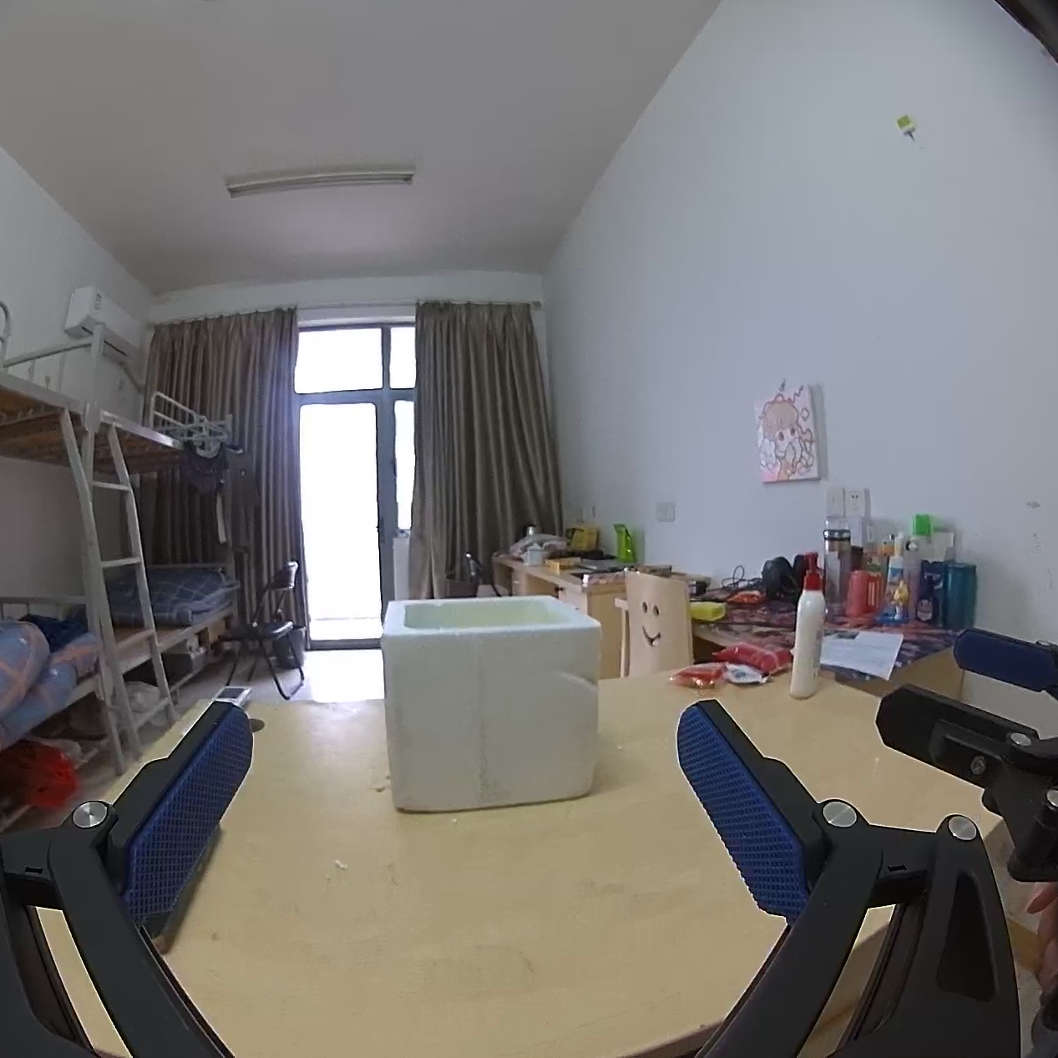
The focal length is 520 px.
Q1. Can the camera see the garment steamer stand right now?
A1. no

